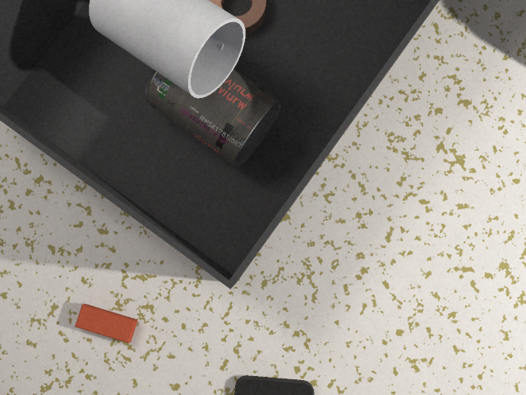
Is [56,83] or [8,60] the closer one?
[8,60]

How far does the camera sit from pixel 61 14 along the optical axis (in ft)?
1.901

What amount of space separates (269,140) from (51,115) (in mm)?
222

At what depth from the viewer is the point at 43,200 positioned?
58.6 centimetres

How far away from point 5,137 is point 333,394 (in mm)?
415

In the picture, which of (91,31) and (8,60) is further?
(91,31)

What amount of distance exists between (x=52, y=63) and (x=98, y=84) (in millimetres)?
52

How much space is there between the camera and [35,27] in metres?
0.555

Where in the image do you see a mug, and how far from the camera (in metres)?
(175, 39), 0.449 metres

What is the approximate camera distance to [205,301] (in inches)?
22.70

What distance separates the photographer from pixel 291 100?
59.6 centimetres

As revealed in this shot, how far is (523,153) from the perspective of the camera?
0.595 metres

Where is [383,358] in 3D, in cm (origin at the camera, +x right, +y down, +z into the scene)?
(11.8, 15.7, 57.2)

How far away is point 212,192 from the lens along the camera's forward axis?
585 millimetres

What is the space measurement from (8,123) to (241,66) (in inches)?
9.23

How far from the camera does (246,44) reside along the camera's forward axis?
1.973 ft

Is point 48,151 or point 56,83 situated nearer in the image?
point 48,151

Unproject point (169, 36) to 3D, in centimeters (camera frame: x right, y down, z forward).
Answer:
(-7.2, -12.4, 45.1)
